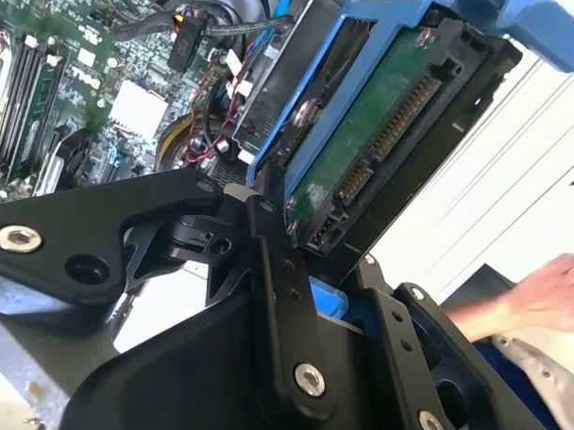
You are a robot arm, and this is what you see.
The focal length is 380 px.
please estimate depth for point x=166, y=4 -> Approximately 33.5 centimetres.
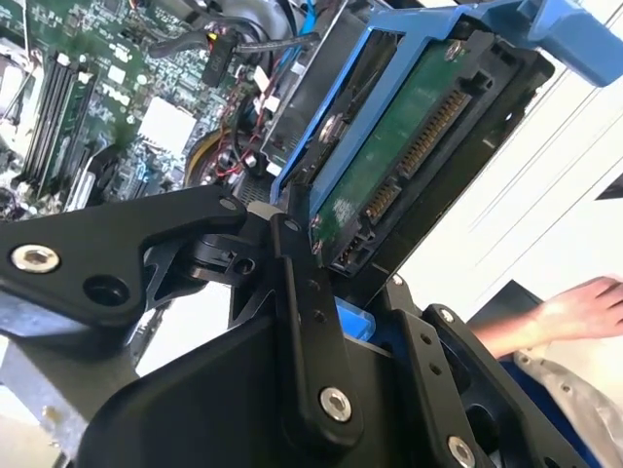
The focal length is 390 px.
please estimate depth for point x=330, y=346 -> Approximately 7.8 centimetres.
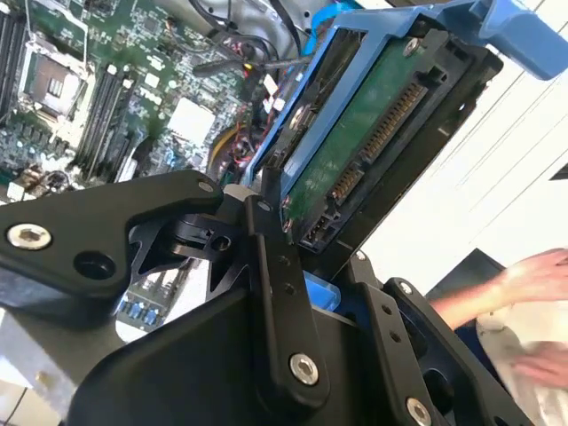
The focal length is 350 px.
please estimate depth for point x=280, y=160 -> Approximately 15.8 centimetres.
